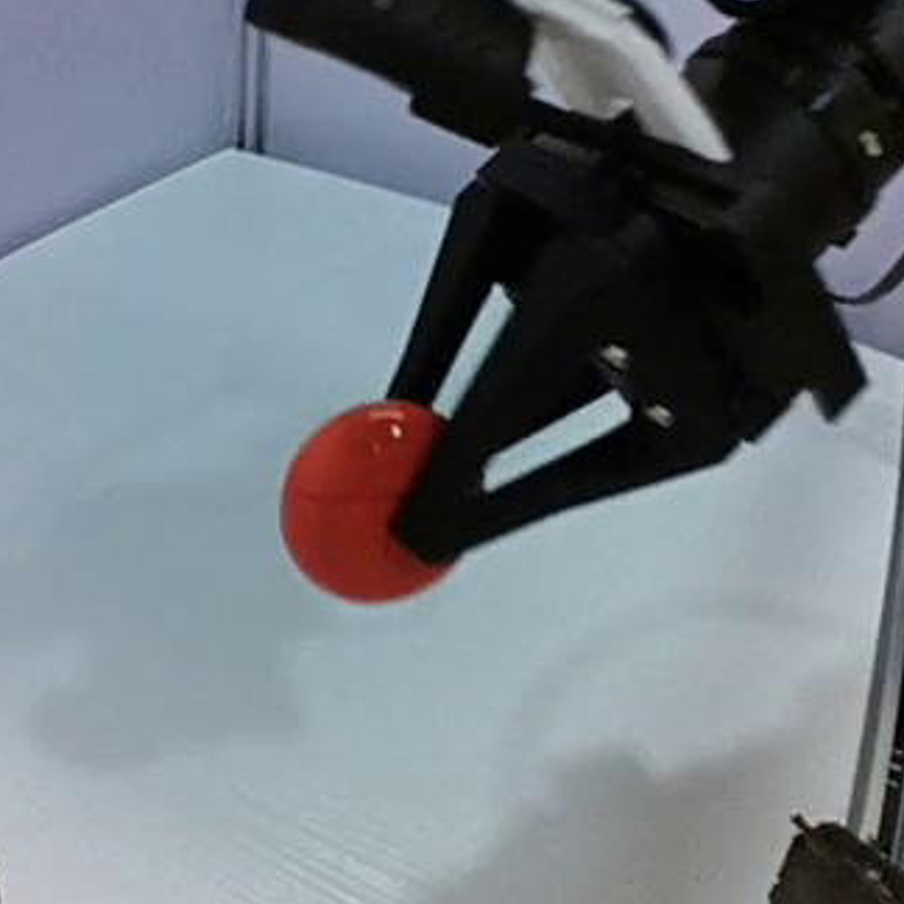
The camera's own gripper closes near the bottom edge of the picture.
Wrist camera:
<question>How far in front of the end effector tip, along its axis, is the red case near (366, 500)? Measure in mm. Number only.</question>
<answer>112</answer>
